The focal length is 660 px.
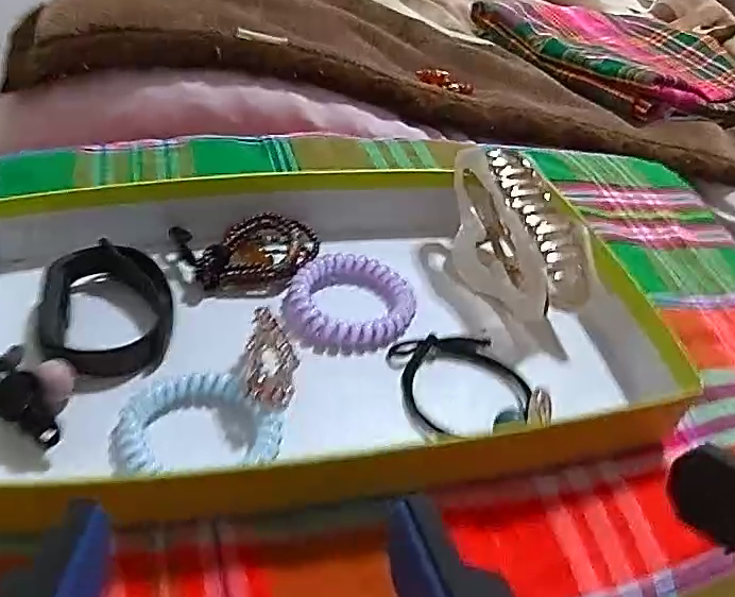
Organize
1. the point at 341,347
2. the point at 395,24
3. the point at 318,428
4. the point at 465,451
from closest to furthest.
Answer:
the point at 465,451
the point at 318,428
the point at 341,347
the point at 395,24

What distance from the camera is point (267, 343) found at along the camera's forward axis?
0.793 ft

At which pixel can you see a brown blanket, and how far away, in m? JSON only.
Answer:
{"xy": [309, 28], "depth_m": 0.535}

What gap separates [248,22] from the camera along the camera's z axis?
0.499 metres

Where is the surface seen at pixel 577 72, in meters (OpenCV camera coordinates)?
(0.242, -0.251, 0.677)

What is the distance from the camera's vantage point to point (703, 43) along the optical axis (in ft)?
2.908

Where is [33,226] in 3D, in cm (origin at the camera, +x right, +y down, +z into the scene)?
(-14.7, -3.4, 26.3)

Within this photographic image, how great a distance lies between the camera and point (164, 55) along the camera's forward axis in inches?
18.20

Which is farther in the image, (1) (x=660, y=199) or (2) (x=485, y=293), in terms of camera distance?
(1) (x=660, y=199)

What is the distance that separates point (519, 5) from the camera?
0.783m

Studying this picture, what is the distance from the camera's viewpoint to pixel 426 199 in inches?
12.63

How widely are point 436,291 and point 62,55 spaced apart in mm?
366

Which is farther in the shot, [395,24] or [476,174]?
[395,24]

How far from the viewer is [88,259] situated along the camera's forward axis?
25.6 centimetres

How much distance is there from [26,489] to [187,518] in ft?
0.168

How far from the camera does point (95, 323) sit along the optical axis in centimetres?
24.8

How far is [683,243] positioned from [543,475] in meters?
0.223

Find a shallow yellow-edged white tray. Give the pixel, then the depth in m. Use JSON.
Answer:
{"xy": [256, 495], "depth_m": 0.186}

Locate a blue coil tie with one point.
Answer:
(198, 426)

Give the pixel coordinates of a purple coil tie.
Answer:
[352,299]

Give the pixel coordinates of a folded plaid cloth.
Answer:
(617,49)

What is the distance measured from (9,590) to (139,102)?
17.41 inches

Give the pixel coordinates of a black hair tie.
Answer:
(458, 389)
